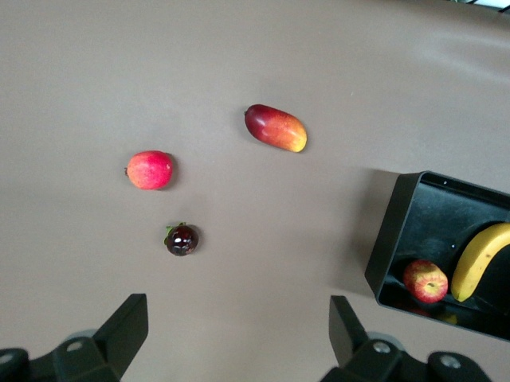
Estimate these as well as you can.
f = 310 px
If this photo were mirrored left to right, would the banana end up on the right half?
no
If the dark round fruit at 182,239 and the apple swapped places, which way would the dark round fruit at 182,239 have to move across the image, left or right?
right
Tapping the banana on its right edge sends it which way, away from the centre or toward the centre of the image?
toward the centre
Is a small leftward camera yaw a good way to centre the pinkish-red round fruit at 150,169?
yes
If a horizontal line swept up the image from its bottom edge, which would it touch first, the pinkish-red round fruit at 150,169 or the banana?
the banana
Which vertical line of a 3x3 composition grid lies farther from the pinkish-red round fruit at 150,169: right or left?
right
